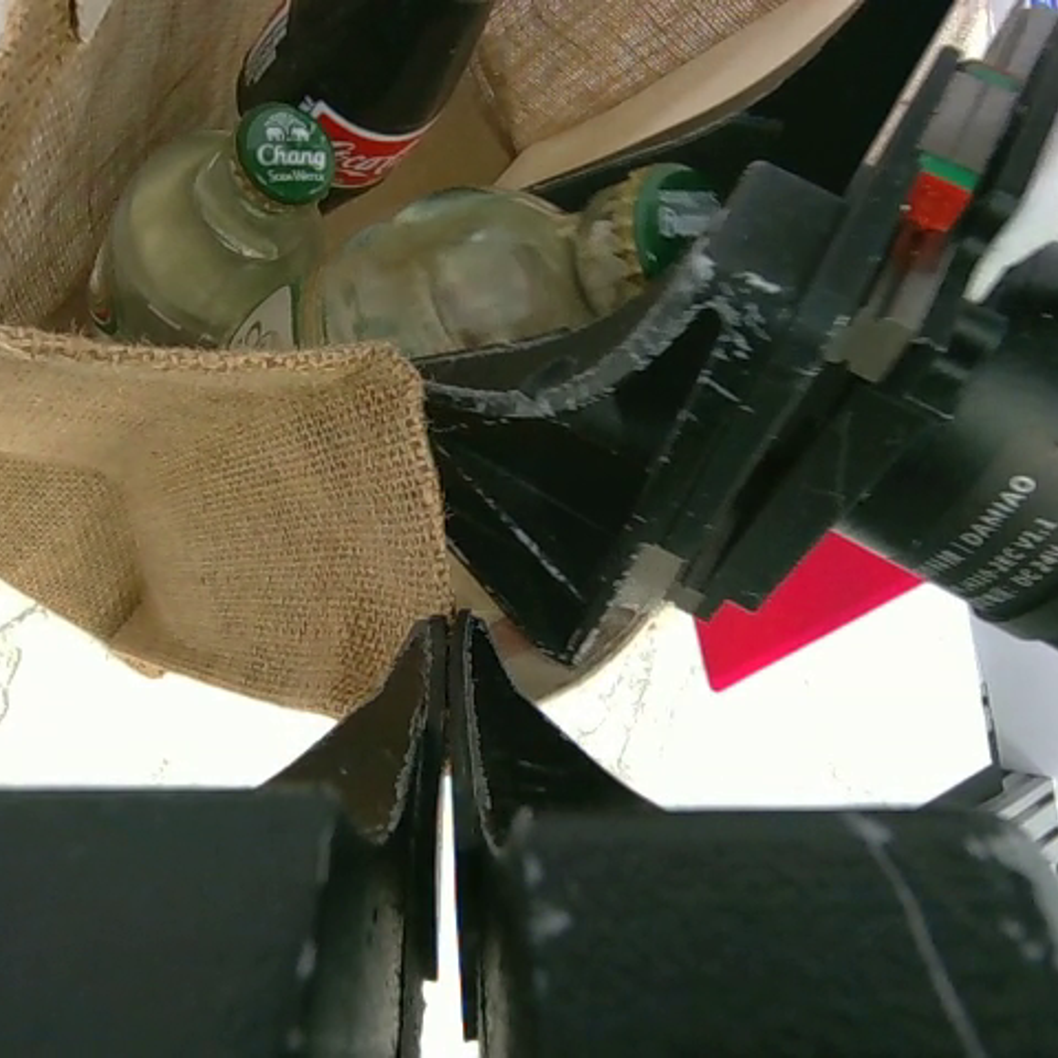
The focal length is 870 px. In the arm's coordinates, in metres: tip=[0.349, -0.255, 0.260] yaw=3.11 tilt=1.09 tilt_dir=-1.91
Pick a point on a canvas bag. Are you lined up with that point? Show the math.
Canvas bag: pixel (228, 516)
Spot straight below the gripper: (157, 640)
Gap right in the image ~ -0.025 m (measured parallel to the ground, though from here the point appears right of the landing spot)
Gap up in the image ~ 0.026 m
Image right, in the arm's axes = (cos(yaw), sin(yaw)) = (cos(3.11), sin(3.11)) = (-1.000, 0.032)
Image up, in the arm's axes = (-sin(yaw), cos(yaw)) = (-0.032, -1.000)
Move = gap right * image right + gap up * image up = -0.025 * (-1.000, 0.032) + 0.026 * (-0.032, -1.000) = (0.024, -0.027) m
New position = tip + move = (0.349, -0.255) + (0.024, -0.027) = (0.373, -0.282) m
Distance to move = sqrt(0.024**2 + (-0.027)**2) = 0.036 m
Lined up (within 0.02 m)? 0.036 >= 0.02, so no
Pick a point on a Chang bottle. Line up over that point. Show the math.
Chang bottle: pixel (217, 225)
Spot straight below the gripper: (157, 640)
Gap right in the image ~ -0.018 m (measured parallel to the ground, though from here the point appears right of the landing spot)
Gap up in the image ~ 0.114 m
Image right, in the arm's axes = (cos(yaw), sin(yaw)) = (cos(3.11), sin(3.11)) = (-1.000, 0.032)
Image up, in the arm's axes = (-sin(yaw), cos(yaw)) = (-0.032, -1.000)
Move = gap right * image right + gap up * image up = -0.018 * (-1.000, 0.032) + 0.114 * (-0.032, -1.000) = (0.014, -0.115) m
New position = tip + move = (0.349, -0.255) + (0.014, -0.115) = (0.363, -0.370) m
Distance to move = sqrt(0.014**2 + (-0.115)**2) = 0.116 m
Lined up already (within 0.02 m)? 0.116 >= 0.02, so no
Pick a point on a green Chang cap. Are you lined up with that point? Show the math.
Green Chang cap: pixel (281, 144)
Spot straight below the gripper: (157, 640)
Gap right in the image ~ -0.010 m (measured parallel to the ground, though from here the point appears right of the landing spot)
Gap up in the image ~ 0.126 m
Image right, in the arm's axes = (cos(yaw), sin(yaw)) = (cos(3.11), sin(3.11)) = (-1.000, 0.032)
Image up, in the arm's axes = (-sin(yaw), cos(yaw)) = (-0.032, -1.000)
Move = gap right * image right + gap up * image up = -0.010 * (-1.000, 0.032) + 0.126 * (-0.032, -1.000) = (0.006, -0.126) m
New position = tip + move = (0.349, -0.255) + (0.006, -0.126) = (0.355, -0.381) m
Distance to move = sqrt(0.006**2 + (-0.126)**2) = 0.126 m
Lined up (within 0.02 m)? 0.126 >= 0.02, so no
